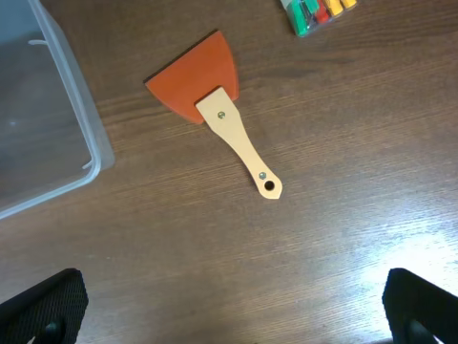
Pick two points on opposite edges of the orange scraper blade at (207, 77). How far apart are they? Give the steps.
Real span ~ 8.4 cm
Edge pixels: (168, 106), (232, 60)
Span in the image = sqrt((232 - 168)**2 + (106 - 60)**2) = 79 px
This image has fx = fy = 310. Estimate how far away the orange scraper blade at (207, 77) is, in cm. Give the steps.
Distance from the camera = focal length * real span / span in the image = 310 * 8.4 / 79 = 33.0 cm
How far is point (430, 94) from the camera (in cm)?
32.6
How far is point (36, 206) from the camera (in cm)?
35.7
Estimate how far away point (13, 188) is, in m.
0.357
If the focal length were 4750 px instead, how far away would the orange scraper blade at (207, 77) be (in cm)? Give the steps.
Distance from the camera = focal length * real span / span in the image = 4750 * 8.4 / 79 = 505.1 cm
